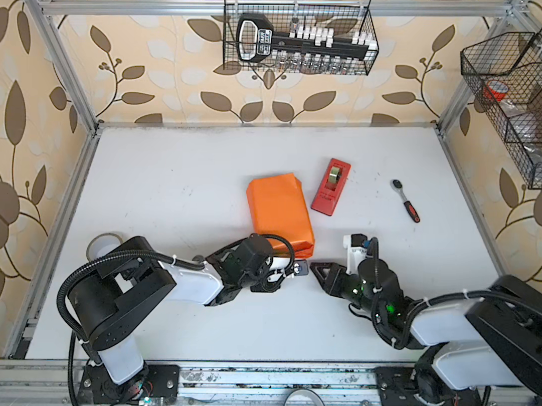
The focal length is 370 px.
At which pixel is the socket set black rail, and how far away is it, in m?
(305, 48), 0.860 m
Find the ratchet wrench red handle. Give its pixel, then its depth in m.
(396, 184), 1.061 m
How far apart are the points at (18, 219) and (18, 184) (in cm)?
8.5
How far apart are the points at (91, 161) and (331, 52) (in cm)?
78.5
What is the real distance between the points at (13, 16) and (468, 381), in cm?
117.3
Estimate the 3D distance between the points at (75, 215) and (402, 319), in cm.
85.5
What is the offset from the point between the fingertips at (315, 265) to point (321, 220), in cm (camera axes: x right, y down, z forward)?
3.9, -8.9, 12.5
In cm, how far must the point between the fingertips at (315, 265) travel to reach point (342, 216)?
18.4
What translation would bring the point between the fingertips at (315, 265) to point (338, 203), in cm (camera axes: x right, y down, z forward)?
9.2, -13.4, 14.9
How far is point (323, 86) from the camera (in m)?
1.144
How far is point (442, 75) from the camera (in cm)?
110.4
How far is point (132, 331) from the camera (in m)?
0.486
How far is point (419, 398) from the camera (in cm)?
73.2
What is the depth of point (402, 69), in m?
1.101
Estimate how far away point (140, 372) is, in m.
0.649
